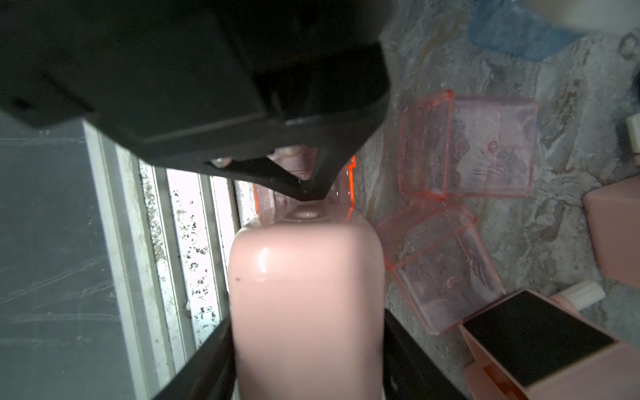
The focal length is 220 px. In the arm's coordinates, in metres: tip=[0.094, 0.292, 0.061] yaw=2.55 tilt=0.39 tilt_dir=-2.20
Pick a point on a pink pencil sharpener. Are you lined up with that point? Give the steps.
Pink pencil sharpener: pixel (304, 277)
Going straight down, the gripper lands at: (311, 323)
Error right in the picture ≈ -0.003 m
Error up in the picture ≈ 0.027 m
Picture right, in the arm's axes = (cos(yaw), sin(yaw)) = (cos(2.55), sin(2.55)) = (-0.830, 0.558)
Picture up, in the arm's axes = (-sin(yaw), cos(yaw)) = (-0.558, -0.830)
Move = error right · picture right + error up · picture up = -0.003 · (-0.830, 0.558) + 0.027 · (-0.558, -0.830) = (-0.013, -0.024) m
Target = tip + move = (0.094, 0.292) + (-0.013, -0.024) = (0.081, 0.268) m
Distance to move = √((-0.013)² + (-0.024)²) = 0.027 m
Lined up (within 0.02 m)? 0.027 ≥ 0.02, so no
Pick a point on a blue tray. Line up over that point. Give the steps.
Blue tray: pixel (516, 34)
Going straight down, the gripper lands at: (311, 323)
Error right in the picture ≈ 0.125 m
Error up in the picture ≈ 0.139 m
Picture right, in the arm's axes = (cos(yaw), sin(yaw)) = (cos(2.55), sin(2.55)) = (-0.830, 0.558)
Picture up, in the arm's axes = (-sin(yaw), cos(yaw)) = (-0.558, -0.830)
Move = error right · picture right + error up · picture up = 0.125 · (-0.830, 0.558) + 0.139 · (-0.558, -0.830) = (-0.181, -0.046) m
Target = tip + move = (0.094, 0.292) + (-0.181, -0.046) = (-0.087, 0.246) m
Distance to move = √((-0.181)² + (-0.046)²) = 0.187 m
Lined up already (within 0.02 m)? 0.187 ≥ 0.02, so no
